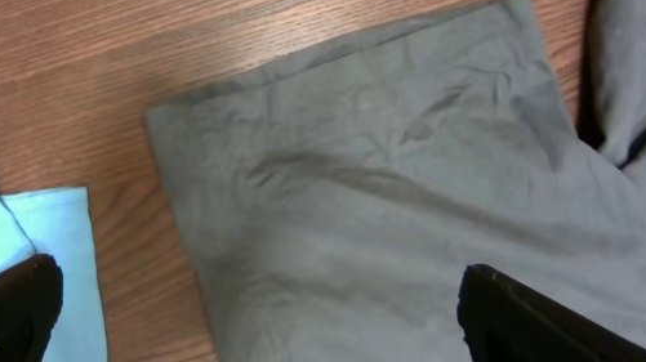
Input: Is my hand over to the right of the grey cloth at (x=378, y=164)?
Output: no
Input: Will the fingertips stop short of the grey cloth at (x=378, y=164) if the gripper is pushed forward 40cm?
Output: no
